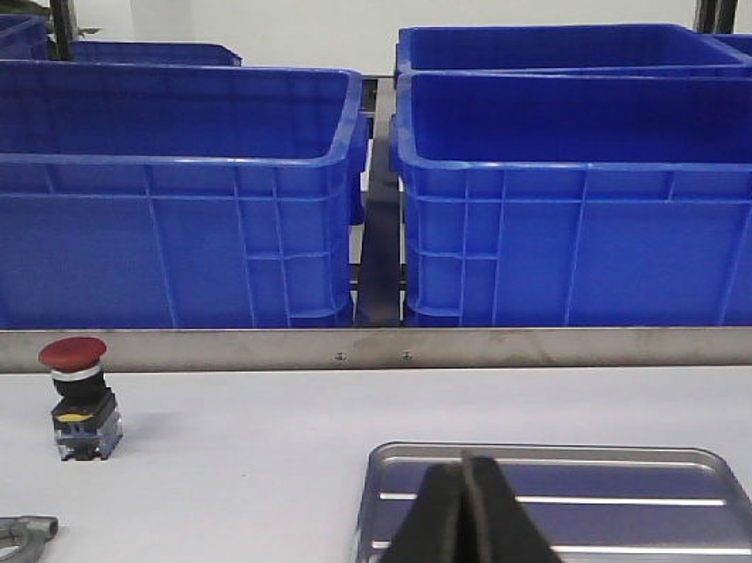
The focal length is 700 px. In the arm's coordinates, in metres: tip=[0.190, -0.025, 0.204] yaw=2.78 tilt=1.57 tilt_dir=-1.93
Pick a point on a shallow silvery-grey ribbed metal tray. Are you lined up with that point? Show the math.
Shallow silvery-grey ribbed metal tray: at (657, 528)
Where the gripper would land if lowered straight down: below the picture
Gap right in the picture ≈ 0.120 m
Gap up in the picture ≈ 0.250 m
Picture right, in the arm's axes = (cos(yaw), sin(yaw)) = (cos(2.78), sin(2.78)) = (-0.935, 0.354)
Picture up, in the arm's axes = (-sin(yaw), cos(yaw)) = (-0.354, -0.935)
Move = gap right × picture right + gap up × picture up = 0.120 × (-0.935, 0.354) + 0.250 × (-0.354, -0.935) = (-0.201, -0.191) m
New position = tip + move = (0.190, -0.025) + (-0.201, -0.191) = (-0.011, -0.216) m
Distance to move = √((-0.201)² + (-0.191)²) = 0.277 m
Lined up (within 0.02 m)? 0.277 ≥ 0.02, so no
